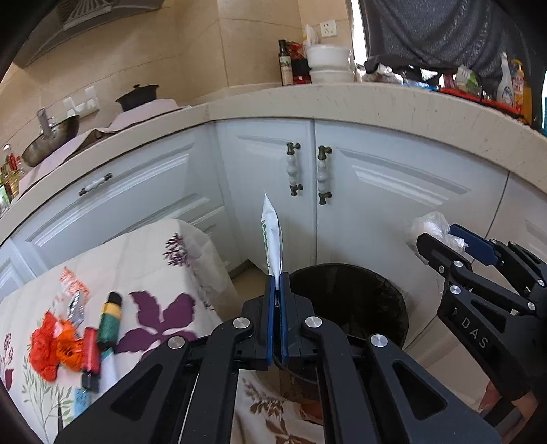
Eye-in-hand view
The spot at <231, 332> has a depth from the camera of 7 centimeters.
The spot at <187, 62> has a depth from the camera of 74 centimeters.
The spot at <116, 329> has a depth from the camera of 15 centimeters.
